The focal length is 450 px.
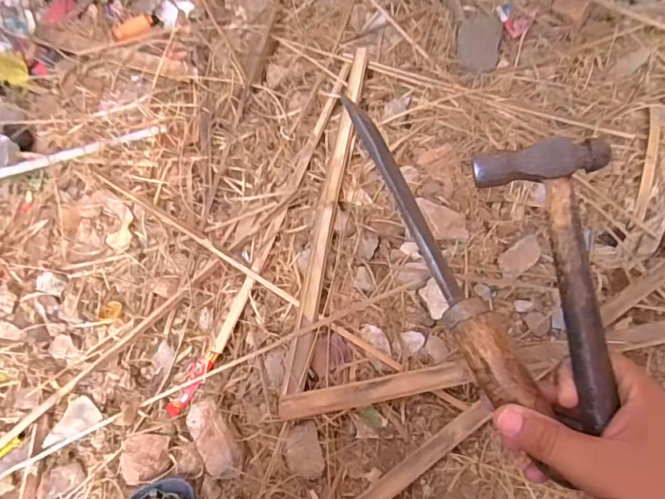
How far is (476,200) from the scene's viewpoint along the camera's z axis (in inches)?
32.48

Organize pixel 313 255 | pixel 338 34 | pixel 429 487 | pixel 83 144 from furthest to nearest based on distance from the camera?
pixel 338 34 > pixel 83 144 > pixel 313 255 > pixel 429 487

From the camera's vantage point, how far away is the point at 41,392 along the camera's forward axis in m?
0.690

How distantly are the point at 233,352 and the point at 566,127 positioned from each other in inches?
29.15

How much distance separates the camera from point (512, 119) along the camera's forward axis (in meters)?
0.890

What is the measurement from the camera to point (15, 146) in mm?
877

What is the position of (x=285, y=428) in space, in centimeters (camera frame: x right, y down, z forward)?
(-6.6, 25.1, 63.6)

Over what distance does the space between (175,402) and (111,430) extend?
0.347 ft

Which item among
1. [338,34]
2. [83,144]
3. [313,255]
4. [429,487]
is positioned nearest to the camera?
[429,487]

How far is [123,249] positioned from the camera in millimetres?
785

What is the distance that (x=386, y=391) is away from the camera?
64.8 cm

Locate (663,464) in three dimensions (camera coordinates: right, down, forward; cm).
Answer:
(16.8, 10.9, 23.6)

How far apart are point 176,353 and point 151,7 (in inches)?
33.37

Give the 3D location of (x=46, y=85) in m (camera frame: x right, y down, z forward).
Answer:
(-0.616, -0.352, 0.957)

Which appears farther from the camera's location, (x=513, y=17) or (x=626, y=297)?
(x=513, y=17)

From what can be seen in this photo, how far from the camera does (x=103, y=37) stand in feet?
3.337

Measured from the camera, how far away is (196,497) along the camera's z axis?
2.043 feet

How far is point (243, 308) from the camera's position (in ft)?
2.351

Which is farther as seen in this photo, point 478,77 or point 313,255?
point 478,77

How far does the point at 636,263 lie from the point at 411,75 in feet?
1.814

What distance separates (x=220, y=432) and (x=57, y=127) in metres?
0.683

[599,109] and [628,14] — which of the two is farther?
[628,14]

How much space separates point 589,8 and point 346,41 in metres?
0.567
